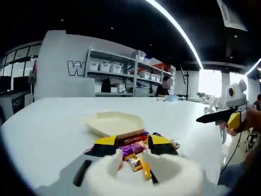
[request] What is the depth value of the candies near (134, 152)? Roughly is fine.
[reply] Its depth is about 17 cm.
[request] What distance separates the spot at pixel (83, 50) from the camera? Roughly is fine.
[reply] That's 201 cm.
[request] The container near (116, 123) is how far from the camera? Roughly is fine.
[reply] The camera is 34 cm from the container near (116, 123).
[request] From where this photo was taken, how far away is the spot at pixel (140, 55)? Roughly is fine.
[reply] Estimated at 272 cm.
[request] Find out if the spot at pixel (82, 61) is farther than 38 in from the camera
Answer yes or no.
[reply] Yes
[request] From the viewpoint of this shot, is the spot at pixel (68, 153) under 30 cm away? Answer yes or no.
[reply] Yes
